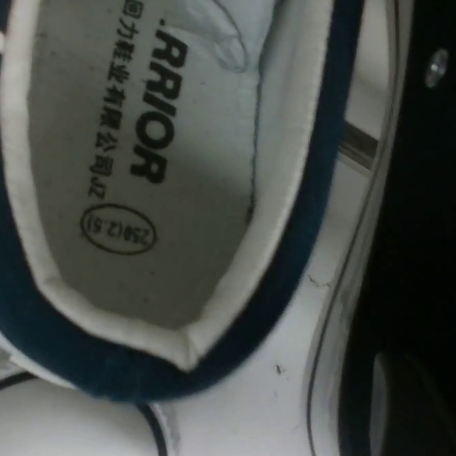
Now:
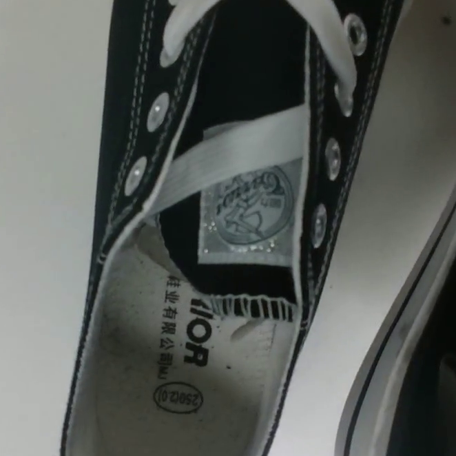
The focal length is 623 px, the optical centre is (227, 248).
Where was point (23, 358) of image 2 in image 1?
out of view
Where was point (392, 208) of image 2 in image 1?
out of view
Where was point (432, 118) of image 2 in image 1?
out of view
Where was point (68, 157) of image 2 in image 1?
out of view
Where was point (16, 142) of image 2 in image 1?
out of view
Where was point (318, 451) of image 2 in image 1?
out of view
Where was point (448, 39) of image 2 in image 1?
out of view
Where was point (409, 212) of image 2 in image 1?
out of view
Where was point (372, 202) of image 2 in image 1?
out of view
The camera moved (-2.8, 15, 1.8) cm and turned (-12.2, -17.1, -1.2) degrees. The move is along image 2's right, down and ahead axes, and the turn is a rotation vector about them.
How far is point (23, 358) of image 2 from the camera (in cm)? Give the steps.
Match in image 1: out of view, so can't triangulate
Estimated depth ≈ 23.8 cm
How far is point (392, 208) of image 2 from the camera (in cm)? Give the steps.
Match in image 1: out of view, so can't triangulate
Estimated depth ≈ 22.5 cm
